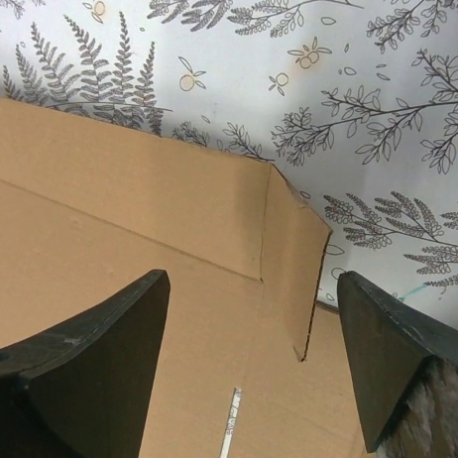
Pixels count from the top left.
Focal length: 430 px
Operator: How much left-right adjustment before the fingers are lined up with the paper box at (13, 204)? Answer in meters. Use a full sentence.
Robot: The side offset from the fingertips to the paper box at (13, 204) works out to 0.163m left.
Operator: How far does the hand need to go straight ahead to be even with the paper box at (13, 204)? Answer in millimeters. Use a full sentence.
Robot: The approach-axis offset between the TCP and the paper box at (13, 204) is 114mm.
